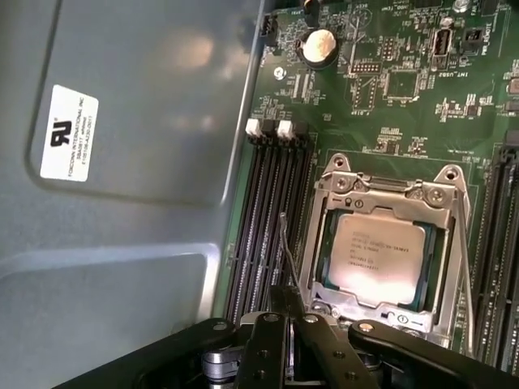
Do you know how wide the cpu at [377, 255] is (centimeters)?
Somewhere near 4.3 cm.

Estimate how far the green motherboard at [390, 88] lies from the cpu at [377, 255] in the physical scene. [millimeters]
That's roughly 89 mm.

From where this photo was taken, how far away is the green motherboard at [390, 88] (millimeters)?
171 mm from the camera.

